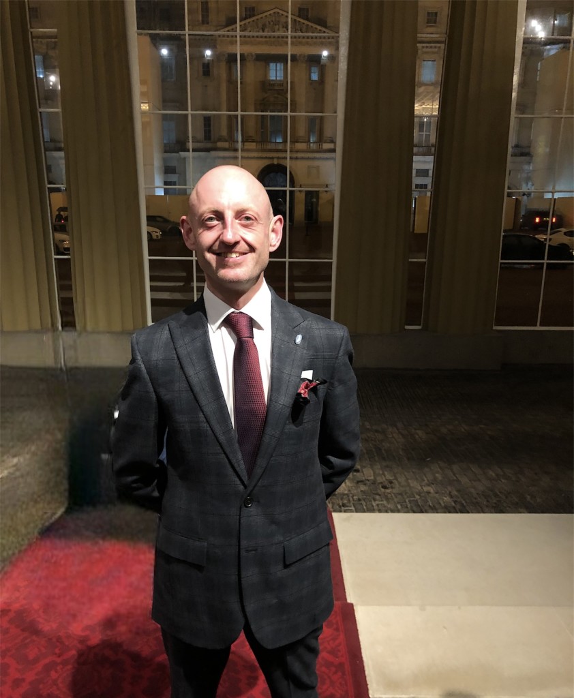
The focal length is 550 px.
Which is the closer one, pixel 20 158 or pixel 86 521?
pixel 86 521

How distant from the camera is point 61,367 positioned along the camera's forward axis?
631 centimetres

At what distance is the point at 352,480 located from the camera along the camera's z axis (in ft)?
12.8

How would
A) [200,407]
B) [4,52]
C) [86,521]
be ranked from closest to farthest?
[200,407] < [86,521] < [4,52]

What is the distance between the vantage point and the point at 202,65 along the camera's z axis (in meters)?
6.22

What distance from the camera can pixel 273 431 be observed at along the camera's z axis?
4.19 feet

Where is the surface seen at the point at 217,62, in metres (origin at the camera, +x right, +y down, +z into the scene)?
(-0.78, -3.22, 6.14)

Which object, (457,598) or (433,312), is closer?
(457,598)

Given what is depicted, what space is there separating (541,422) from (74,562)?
4.10 m

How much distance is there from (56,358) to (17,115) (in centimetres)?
271

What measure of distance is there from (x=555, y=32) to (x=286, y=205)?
355cm

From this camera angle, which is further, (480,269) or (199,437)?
(480,269)

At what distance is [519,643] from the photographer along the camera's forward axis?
2.34 m

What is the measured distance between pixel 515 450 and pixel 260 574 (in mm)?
3657

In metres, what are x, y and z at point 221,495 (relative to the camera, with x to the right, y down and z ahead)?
(-0.15, 0.35, 1.30)

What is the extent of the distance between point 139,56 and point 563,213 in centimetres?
583

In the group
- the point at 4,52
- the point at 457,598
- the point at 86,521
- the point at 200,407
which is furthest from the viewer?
the point at 4,52

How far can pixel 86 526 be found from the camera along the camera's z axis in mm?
3037

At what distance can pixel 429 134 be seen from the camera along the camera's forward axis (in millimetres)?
6457

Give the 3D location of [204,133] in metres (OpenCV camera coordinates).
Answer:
(-1.02, -2.68, 6.80)

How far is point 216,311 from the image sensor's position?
131cm

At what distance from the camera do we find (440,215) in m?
6.14

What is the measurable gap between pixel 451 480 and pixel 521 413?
66.9 inches
